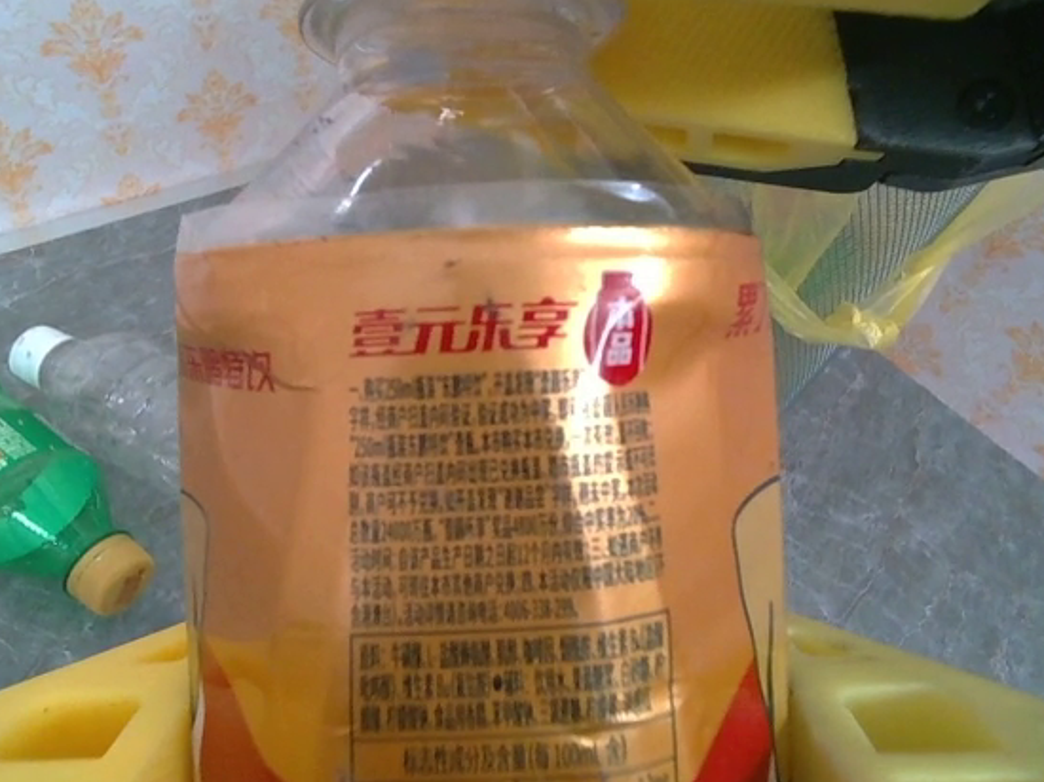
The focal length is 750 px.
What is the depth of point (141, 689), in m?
0.072
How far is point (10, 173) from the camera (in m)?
0.477
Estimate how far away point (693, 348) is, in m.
0.056
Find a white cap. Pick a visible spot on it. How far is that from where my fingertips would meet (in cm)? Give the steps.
Where the fingertips would meet: pixel (510, 650), depth ≈ 9.4 cm
White cap: pixel (31, 348), depth ≈ 36.8 cm
Ahead = object depth - fingertip depth = 36.8 - 9.4 = 27.4 cm
Right of the fingertips ≈ -23.5 cm
Down from the fingertips ≈ -4.7 cm
Straight-line distance = sqrt(ahead^2 + right^2 + down^2) = sqrt(27.4^2 + (-23.5)^2 + (-4.7)^2) = 36.4 cm
